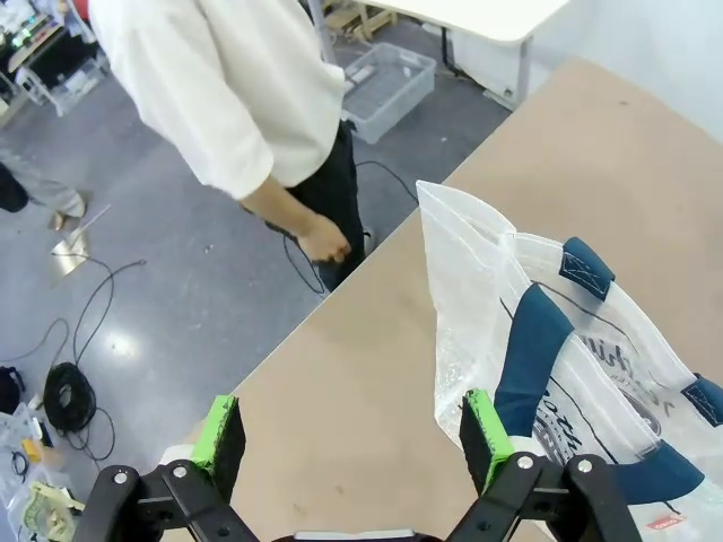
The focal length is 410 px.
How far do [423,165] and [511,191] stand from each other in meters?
1.188

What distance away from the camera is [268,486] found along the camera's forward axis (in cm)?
44.1

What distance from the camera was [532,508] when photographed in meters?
0.087

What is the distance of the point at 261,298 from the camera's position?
1561 millimetres

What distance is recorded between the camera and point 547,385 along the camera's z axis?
0.244m

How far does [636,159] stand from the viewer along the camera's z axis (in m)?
0.512

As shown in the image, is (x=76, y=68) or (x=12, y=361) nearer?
(x=12, y=361)

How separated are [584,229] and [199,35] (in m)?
0.546

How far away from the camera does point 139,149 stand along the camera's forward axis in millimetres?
2188

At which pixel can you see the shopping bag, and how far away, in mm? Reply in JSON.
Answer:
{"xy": [599, 373], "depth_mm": 190}

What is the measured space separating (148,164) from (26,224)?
4.056 feet

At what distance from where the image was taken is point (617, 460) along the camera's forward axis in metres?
0.193

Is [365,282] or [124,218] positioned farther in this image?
[124,218]

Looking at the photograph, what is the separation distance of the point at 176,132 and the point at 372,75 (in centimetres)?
172.3

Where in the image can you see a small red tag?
[668, 521]

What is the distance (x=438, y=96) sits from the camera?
1.826 metres

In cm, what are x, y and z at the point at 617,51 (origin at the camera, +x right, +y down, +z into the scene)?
(89.4, -77.9, 107.1)

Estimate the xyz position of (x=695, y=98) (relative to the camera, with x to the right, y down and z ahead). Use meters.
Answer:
(1.106, -0.584, 0.928)

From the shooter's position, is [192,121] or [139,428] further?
[139,428]
